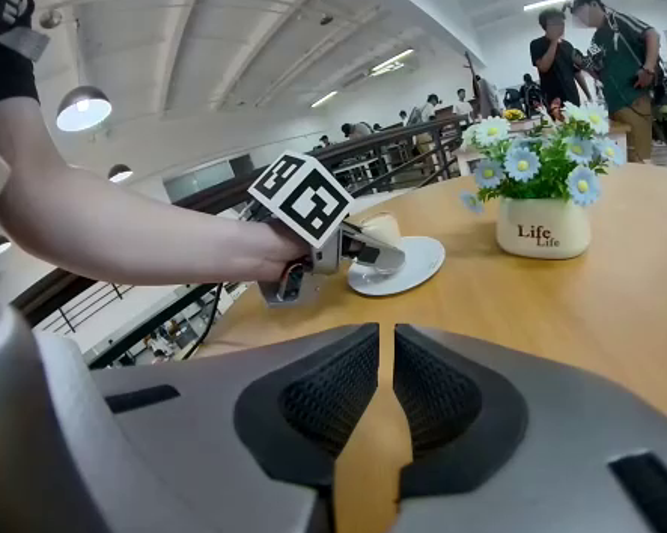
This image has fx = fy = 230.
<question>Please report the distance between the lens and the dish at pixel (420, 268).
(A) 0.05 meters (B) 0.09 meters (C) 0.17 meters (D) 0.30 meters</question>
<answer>D</answer>
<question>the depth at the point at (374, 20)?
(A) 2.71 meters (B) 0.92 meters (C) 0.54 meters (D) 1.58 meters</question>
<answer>A</answer>
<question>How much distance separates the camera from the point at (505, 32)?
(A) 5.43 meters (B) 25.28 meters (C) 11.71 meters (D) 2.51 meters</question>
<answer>D</answer>
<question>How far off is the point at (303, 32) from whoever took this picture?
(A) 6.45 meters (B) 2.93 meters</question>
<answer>B</answer>
